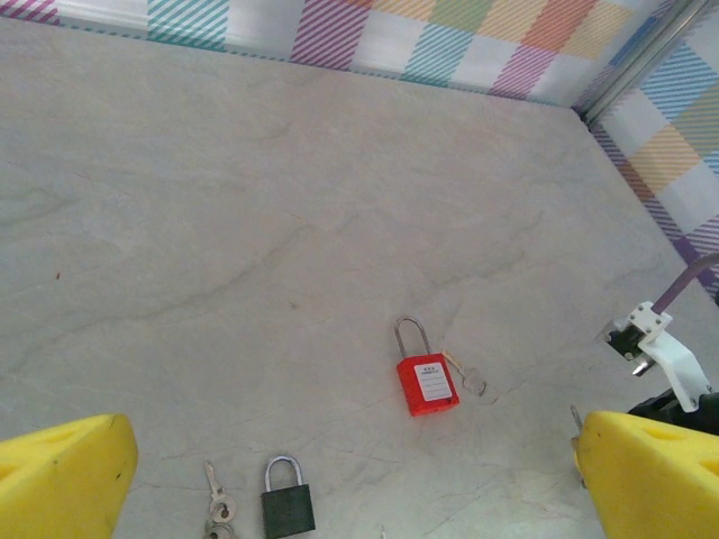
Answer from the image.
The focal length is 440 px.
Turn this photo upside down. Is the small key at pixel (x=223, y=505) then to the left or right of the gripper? Right.
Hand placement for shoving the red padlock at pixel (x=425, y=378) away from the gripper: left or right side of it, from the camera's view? Left.
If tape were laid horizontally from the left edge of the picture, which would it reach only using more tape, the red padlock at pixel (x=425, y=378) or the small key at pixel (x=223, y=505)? The red padlock.
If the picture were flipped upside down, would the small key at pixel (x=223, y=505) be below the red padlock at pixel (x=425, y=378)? No.
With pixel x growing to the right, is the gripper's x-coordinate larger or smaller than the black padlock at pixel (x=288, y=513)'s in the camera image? Larger.
